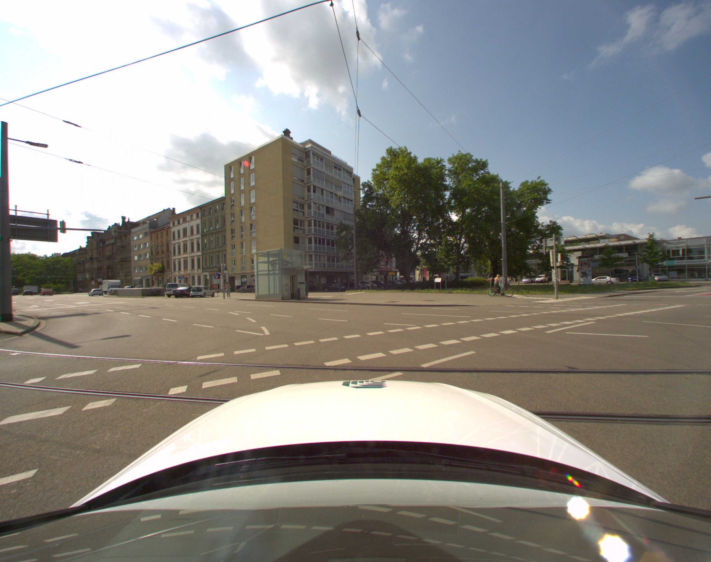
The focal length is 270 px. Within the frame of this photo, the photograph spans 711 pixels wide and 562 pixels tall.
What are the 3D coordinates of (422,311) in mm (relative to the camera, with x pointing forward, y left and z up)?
(12598, -2918, -1471)

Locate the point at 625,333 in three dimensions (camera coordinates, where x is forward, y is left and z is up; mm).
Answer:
(6482, -6450, -1306)

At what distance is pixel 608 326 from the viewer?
293 inches

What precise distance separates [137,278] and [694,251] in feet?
407

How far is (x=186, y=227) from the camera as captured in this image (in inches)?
2240

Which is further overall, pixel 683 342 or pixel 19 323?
pixel 19 323

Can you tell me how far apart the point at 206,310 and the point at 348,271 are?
115 ft

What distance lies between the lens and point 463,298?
19.5 meters

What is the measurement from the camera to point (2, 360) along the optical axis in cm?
612

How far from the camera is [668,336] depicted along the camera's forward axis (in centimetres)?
609

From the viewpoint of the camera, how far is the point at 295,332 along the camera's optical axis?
8.05 meters

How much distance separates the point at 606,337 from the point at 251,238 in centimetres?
4549

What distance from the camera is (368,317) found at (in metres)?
10.5

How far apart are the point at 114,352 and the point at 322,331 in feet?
16.5

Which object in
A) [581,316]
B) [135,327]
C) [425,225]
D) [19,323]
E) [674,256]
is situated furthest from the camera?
[674,256]

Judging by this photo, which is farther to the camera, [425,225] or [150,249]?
[150,249]

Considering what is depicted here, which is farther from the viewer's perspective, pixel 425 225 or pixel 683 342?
pixel 425 225

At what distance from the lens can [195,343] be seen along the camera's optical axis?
7136mm

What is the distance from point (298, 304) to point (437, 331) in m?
12.8

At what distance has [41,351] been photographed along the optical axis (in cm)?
678

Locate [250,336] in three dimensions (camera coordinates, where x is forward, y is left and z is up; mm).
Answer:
(7610, 3149, -1623)

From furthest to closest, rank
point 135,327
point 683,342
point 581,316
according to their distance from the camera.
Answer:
point 135,327
point 581,316
point 683,342

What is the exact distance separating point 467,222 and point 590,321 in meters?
27.4
